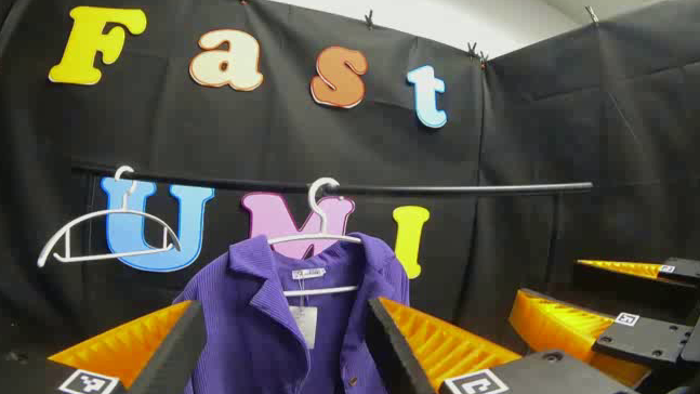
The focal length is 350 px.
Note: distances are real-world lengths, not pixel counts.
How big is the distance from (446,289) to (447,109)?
0.767m

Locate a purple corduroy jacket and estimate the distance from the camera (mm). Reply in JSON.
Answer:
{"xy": [288, 363], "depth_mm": 433}

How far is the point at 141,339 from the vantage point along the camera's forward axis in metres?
0.106

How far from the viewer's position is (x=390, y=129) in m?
1.178

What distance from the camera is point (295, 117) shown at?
1042mm

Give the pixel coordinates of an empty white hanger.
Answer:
(109, 238)

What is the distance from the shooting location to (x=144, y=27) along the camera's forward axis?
2.699 ft

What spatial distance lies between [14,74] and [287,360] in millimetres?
1172

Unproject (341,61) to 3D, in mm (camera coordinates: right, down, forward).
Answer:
(-18, -534, 1125)

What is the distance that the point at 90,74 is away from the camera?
750 mm

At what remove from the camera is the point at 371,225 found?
43.31 inches

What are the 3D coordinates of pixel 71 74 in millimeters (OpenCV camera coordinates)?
(-823, -389, 723)

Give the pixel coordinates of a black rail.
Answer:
[461,189]

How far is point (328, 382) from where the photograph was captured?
0.523 meters

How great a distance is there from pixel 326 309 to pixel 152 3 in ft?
3.774

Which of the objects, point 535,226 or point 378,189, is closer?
point 378,189

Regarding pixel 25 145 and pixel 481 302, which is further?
pixel 481 302

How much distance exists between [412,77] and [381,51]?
0.541 ft

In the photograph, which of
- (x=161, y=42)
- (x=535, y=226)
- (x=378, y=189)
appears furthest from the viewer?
(x=535, y=226)

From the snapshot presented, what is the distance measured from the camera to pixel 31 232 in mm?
669
